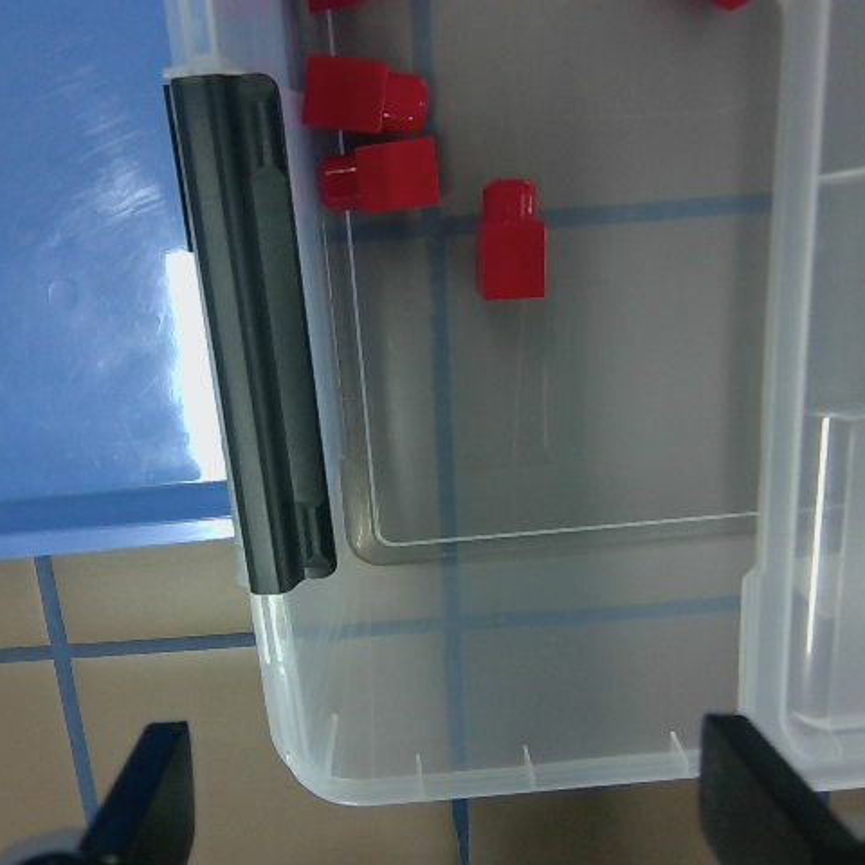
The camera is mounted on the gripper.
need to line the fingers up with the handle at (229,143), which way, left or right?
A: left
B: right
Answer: A
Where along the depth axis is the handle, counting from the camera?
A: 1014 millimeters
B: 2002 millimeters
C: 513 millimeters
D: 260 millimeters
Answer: D
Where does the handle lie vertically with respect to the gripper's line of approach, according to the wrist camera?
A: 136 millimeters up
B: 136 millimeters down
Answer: A
